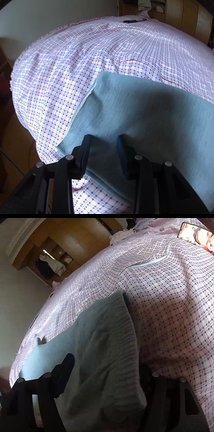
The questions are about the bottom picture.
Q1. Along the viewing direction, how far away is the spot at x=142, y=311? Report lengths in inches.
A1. 4.4 in.

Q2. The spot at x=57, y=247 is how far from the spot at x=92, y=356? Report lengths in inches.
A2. 134.3 in.

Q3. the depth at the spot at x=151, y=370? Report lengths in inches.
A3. 3.3 in.

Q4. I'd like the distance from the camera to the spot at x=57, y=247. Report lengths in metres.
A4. 2.086 m.

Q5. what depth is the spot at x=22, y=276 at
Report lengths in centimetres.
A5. 205.0 cm.

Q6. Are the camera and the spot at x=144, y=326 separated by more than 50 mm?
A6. Yes.

